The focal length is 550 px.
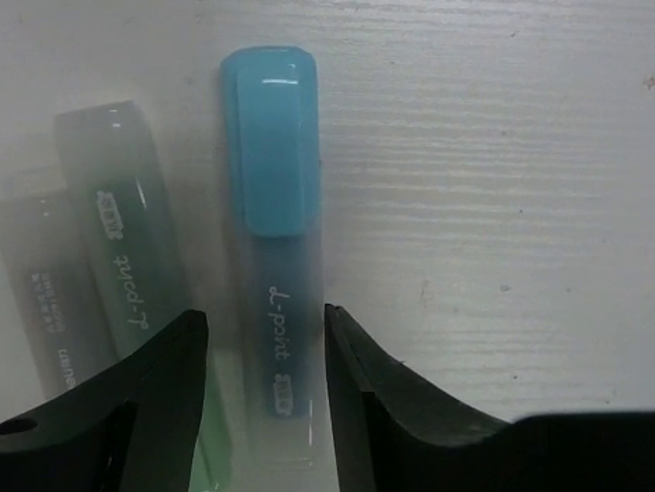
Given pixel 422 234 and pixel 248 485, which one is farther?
pixel 248 485

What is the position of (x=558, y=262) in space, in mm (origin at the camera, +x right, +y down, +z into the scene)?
(65, 5, 160)

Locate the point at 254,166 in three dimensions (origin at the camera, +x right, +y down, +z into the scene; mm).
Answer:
(-18, -19, 133)

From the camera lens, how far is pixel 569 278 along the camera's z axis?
16.2 centimetres

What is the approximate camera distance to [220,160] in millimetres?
147

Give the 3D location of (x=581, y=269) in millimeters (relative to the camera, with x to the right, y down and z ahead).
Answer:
(72, 7, 161)

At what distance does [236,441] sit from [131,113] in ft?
0.335

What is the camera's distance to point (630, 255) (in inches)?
6.33

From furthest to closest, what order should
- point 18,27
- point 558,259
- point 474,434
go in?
1. point 558,259
2. point 18,27
3. point 474,434

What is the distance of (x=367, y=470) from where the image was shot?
70 millimetres

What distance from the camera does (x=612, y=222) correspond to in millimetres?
158

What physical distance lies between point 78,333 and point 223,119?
0.255 ft

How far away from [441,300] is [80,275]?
0.343ft

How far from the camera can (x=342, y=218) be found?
0.154m

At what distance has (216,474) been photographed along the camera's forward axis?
16.1cm

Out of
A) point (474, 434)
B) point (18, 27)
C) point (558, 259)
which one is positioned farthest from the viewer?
point (558, 259)

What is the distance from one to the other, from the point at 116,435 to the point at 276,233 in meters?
0.076

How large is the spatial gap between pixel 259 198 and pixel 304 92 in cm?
2.8

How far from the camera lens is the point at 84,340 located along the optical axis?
0.160 m

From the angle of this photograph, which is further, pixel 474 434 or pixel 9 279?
pixel 9 279

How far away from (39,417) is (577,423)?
0.230 feet

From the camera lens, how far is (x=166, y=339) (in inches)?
4.49

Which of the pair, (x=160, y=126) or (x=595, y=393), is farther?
(x=595, y=393)
